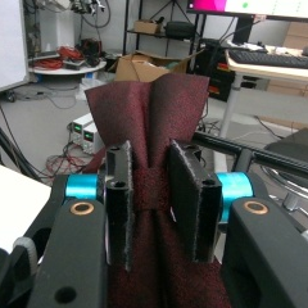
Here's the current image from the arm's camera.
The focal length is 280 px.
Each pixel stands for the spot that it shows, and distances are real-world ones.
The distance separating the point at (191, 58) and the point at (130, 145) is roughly 2.59 m.
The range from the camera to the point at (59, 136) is 1.76 m.
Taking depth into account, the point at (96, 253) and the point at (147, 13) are 3.29 m apart.
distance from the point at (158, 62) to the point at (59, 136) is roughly 1.30 m
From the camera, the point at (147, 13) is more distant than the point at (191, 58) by 0.44 m.
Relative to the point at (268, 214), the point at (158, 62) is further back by 2.54 m.
